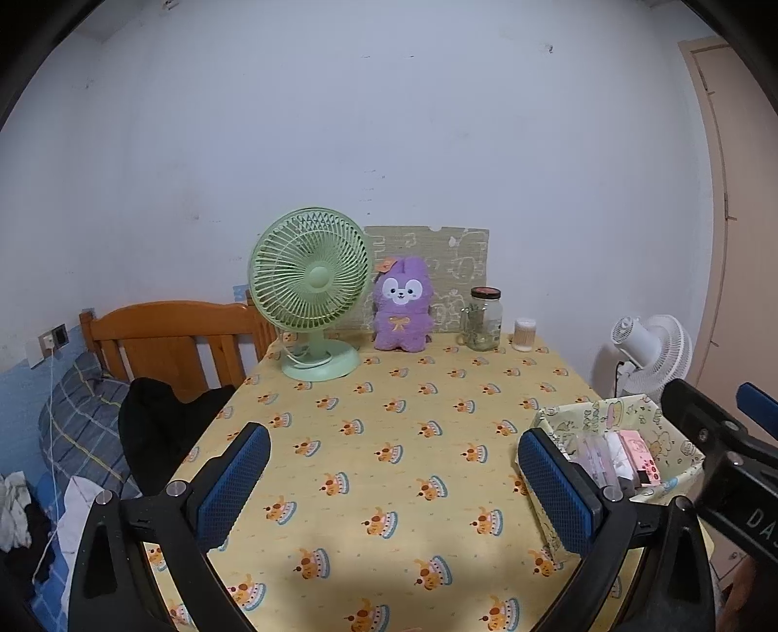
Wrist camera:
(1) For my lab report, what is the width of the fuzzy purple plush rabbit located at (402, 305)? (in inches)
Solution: 5 in
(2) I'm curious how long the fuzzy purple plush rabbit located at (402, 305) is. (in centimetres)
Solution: 22 cm
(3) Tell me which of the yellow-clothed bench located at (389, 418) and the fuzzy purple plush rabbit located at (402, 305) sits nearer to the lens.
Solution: the yellow-clothed bench
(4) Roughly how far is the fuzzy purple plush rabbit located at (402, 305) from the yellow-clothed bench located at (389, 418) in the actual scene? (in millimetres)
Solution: 284 mm
